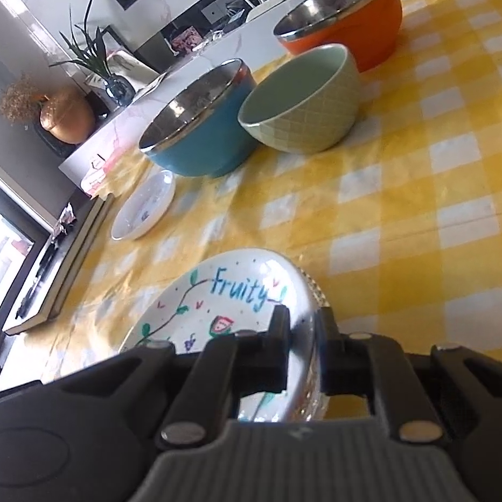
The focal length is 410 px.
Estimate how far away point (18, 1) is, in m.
1.615
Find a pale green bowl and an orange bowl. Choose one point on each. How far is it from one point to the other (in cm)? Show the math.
Pale green bowl: pixel (301, 109), depth ≈ 25.4 cm
Orange bowl: pixel (358, 12), depth ≈ 29.8 cm
Difference in the image plane ≈ 11.0 cm
Depth difference = 29.8 − 25.4 = 4.4 cm
Total distance = √(difference in the image plane² + depth difference²) = √(11.0² + 4.4²) = 11.8 cm
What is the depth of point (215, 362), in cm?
8.1
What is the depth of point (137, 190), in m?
0.452
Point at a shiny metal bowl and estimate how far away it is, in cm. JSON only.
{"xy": [328, 0], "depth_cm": 37.8}
